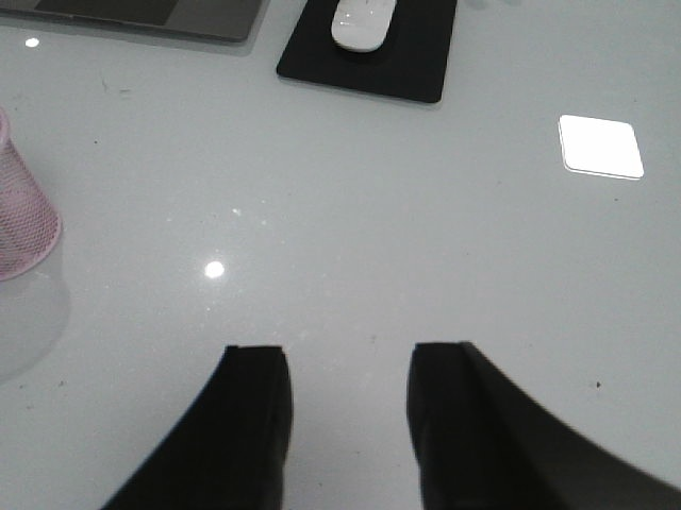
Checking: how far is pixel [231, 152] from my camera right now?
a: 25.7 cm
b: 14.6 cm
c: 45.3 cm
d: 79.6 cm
c
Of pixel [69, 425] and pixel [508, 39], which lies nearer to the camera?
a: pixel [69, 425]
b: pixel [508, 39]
a
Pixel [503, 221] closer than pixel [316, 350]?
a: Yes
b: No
b
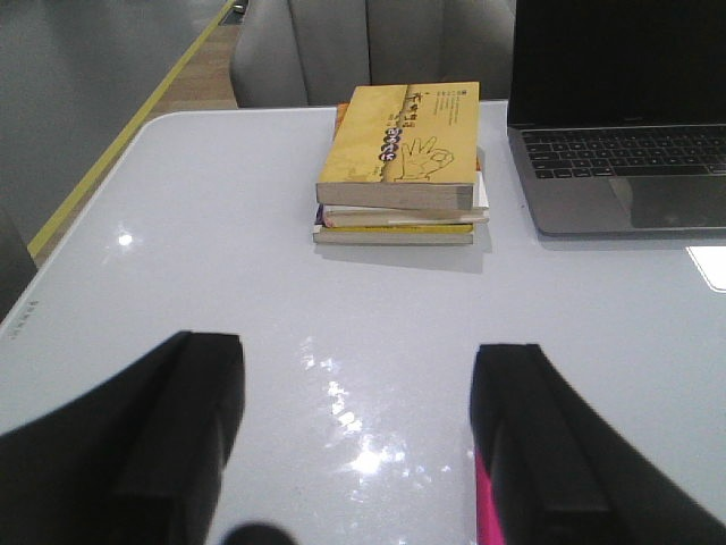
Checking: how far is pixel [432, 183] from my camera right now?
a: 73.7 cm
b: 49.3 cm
b
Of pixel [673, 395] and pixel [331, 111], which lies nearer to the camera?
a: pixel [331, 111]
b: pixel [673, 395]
b
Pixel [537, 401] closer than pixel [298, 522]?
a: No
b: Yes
b
